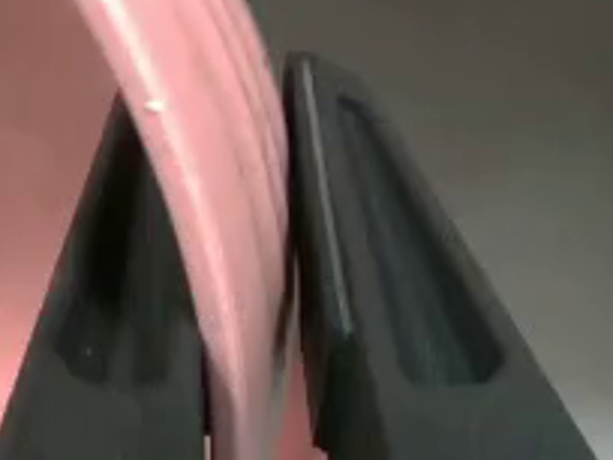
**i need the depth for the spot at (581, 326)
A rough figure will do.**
Approx. 18 in.

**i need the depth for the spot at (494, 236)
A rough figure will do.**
Approx. 19 in.

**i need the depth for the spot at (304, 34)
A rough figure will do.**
Approx. 23 in.

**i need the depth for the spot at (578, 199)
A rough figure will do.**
Approx. 20 in.

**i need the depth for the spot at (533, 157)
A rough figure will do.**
Approx. 21 in.

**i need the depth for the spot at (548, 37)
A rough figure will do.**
Approx. 24 in.

